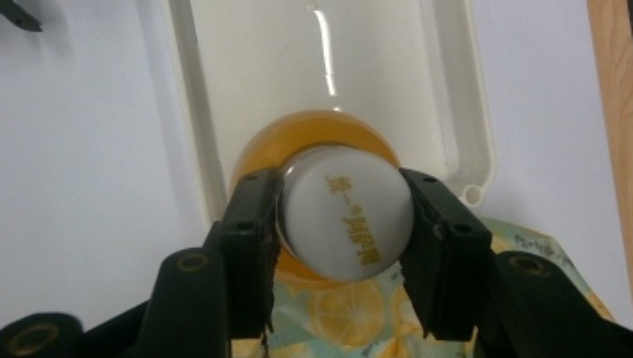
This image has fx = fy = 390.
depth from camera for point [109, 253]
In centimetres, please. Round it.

25 centimetres

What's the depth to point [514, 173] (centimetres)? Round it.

33 centimetres

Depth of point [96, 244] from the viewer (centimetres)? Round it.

25 centimetres

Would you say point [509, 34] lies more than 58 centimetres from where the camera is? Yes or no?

no

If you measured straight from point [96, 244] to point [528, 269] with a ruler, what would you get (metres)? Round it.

0.26 metres

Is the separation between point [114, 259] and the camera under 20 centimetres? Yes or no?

no

